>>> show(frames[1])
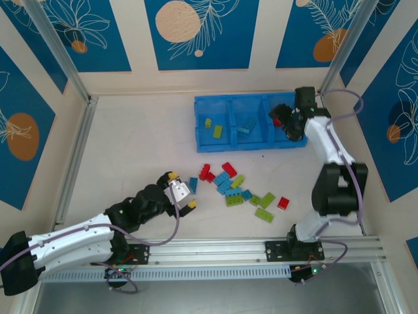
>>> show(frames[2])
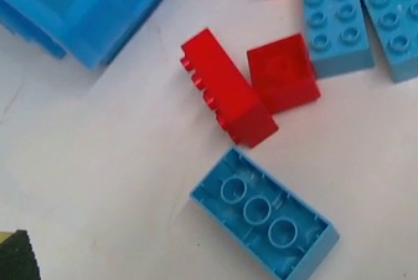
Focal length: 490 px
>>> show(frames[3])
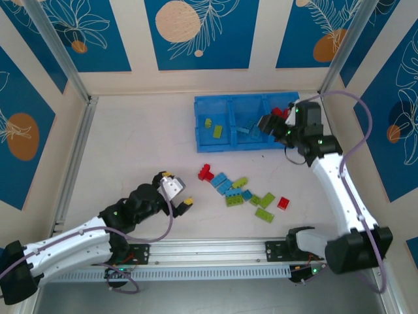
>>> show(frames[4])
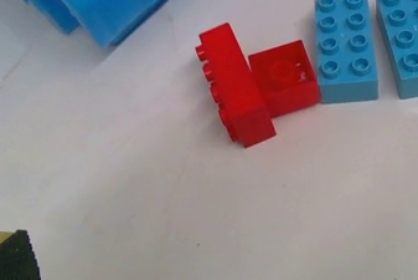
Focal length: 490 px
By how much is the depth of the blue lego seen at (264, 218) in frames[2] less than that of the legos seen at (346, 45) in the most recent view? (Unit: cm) 5.4 cm
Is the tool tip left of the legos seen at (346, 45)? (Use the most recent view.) yes
